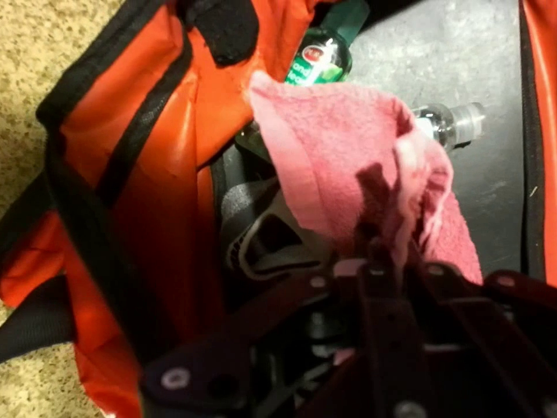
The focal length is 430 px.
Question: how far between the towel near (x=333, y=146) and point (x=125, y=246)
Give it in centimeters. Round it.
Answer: 11 centimeters

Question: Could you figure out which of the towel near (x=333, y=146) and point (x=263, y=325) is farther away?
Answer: The towel near (x=333, y=146)

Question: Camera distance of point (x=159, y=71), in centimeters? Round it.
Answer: 24 centimeters

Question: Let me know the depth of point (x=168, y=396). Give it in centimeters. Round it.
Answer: 8 centimeters

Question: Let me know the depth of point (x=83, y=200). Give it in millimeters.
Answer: 211 millimeters

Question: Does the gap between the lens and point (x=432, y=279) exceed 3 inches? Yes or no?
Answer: Yes

